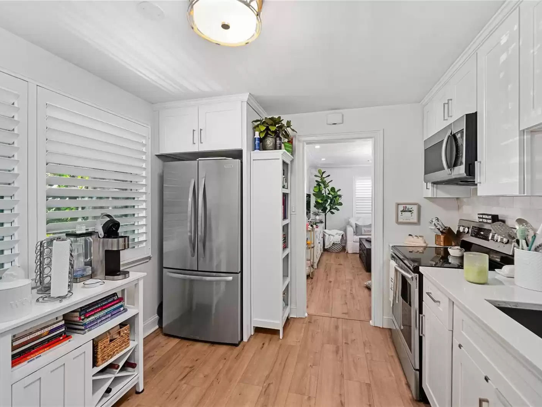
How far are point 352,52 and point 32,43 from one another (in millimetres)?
2172

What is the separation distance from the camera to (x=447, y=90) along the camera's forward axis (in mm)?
2158

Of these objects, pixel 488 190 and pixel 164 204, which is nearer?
pixel 488 190

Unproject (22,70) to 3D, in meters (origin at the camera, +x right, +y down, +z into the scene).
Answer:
(-1.62, -0.87, 1.72)

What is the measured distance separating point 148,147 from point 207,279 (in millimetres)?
1511

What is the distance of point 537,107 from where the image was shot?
3.89 ft

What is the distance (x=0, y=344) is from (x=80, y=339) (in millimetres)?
389

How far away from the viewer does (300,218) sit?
3218 mm

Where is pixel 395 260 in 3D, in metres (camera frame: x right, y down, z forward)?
(1.19, 0.55, 2.50)

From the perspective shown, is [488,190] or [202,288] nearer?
[488,190]

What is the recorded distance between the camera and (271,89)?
8.14 feet

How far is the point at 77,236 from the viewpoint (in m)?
1.88

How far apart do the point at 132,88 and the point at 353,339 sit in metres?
3.27

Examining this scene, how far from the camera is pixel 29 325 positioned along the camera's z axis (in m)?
1.28

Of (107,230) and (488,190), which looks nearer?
(488,190)

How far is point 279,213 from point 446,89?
71.1 inches

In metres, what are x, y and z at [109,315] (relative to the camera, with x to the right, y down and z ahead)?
(-1.07, 0.74, 1.76)

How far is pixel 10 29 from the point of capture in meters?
1.62

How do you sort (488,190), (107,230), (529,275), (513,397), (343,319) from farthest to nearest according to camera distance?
(343,319) → (107,230) → (488,190) → (529,275) → (513,397)

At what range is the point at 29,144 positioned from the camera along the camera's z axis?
1.74m

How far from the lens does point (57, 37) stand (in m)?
1.70

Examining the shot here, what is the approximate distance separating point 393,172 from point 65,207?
10.2 feet

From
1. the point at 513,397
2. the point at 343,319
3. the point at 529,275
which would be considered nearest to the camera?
the point at 513,397
